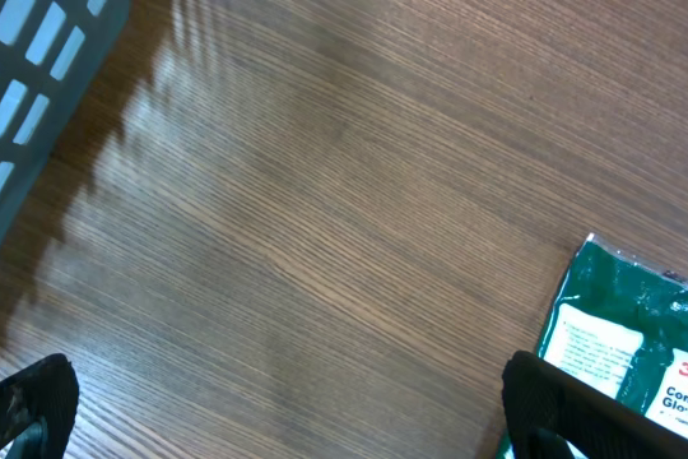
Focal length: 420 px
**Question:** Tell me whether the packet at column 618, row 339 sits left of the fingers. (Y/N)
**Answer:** N

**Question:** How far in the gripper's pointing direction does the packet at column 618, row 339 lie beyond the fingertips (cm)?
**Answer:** 12.3 centimeters ahead.

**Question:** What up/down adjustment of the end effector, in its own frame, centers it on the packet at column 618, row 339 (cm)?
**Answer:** Move the gripper 9.6 centimeters down.

